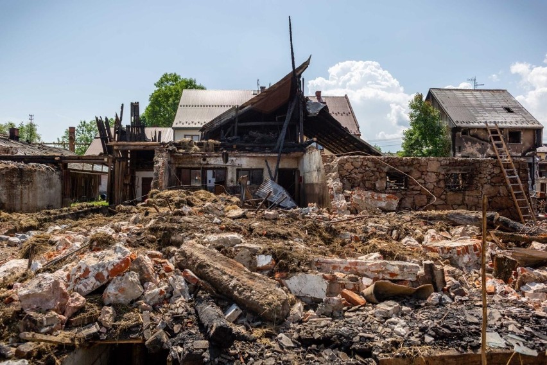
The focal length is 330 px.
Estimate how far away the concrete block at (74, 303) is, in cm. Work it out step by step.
Opposite edges: (63, 314), (85, 297)
Actual size ≈ 29.1 cm
Size in the image = √((85 − 63)² + (314 − 297)²) = 28 px
Distance from the camera = focal length × actual size / size in the image = 330 × 29.1 / 28 = 343.0 cm
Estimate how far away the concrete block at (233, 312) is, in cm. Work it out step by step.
Opposite edges: (226, 319), (239, 307)
Actual size ≈ 21.0 cm
Size in the image = √((239 − 226)² + (319 − 307)²) = 18 px
Distance from the camera = focal length × actual size / size in the image = 330 × 21.0 / 18 = 385.0 cm
